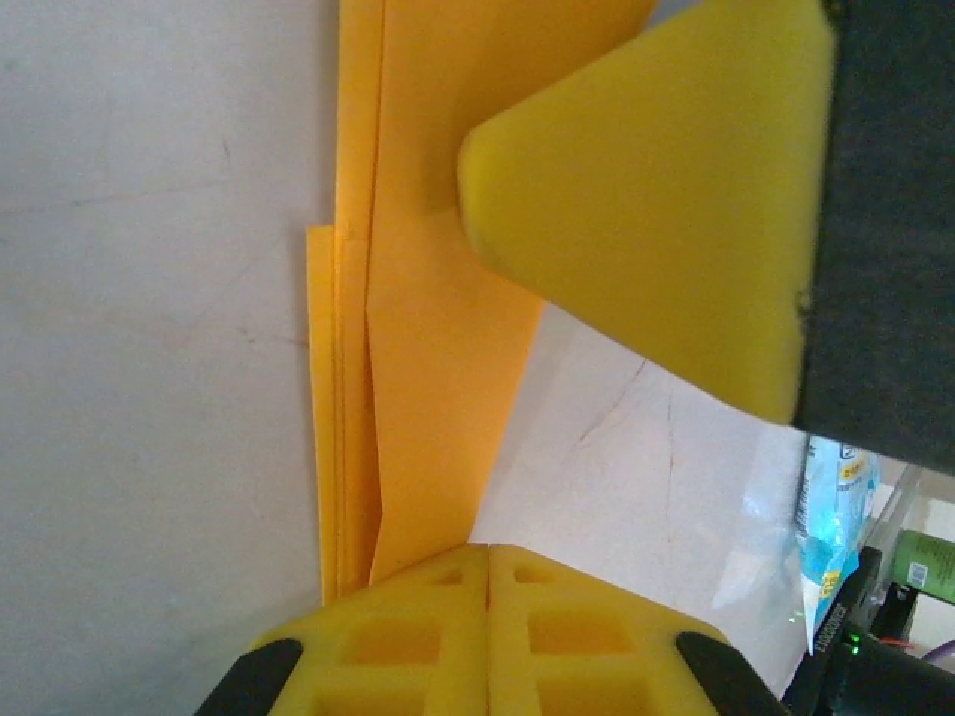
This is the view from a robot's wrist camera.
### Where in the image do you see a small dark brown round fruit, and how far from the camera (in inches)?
not found

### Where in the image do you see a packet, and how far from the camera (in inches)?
(x=828, y=524), 8.9 inches

